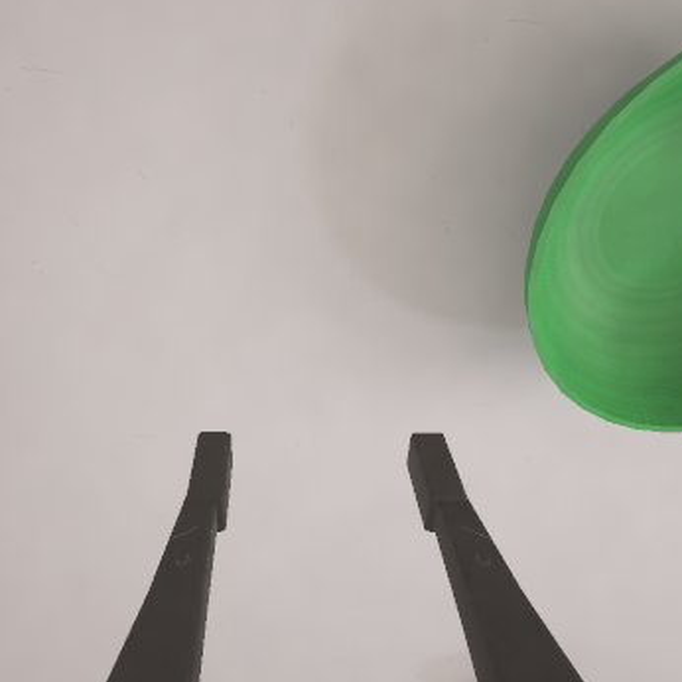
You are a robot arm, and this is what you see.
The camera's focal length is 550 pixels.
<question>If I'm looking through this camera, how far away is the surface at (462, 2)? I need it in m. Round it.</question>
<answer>0.19 m.</answer>
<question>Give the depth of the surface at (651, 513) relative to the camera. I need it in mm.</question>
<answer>355 mm.</answer>
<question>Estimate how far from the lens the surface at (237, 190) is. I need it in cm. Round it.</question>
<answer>21 cm.</answer>
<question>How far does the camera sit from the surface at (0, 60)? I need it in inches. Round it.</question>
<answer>7 in.</answer>
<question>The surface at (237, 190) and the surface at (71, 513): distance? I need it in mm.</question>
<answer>208 mm.</answer>
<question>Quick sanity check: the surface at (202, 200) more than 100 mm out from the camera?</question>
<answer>Yes.</answer>
